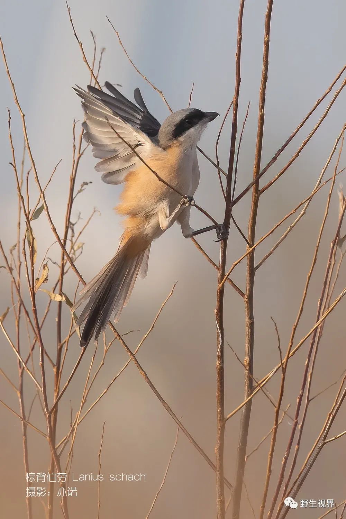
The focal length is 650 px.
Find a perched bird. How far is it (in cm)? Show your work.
Location: (137, 190)
Opposite edges: (96, 339), (137, 88)
Apparent size = √((137 - 96)² + (339 - 88)²) = 254 px
Physical size ≈ 21.5 cm
Depth = focal length · physical size / apparent size = 650 · 21.5 / 254 = 55.0 cm
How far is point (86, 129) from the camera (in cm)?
52.9
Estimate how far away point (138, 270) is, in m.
0.57
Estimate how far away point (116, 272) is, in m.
0.56
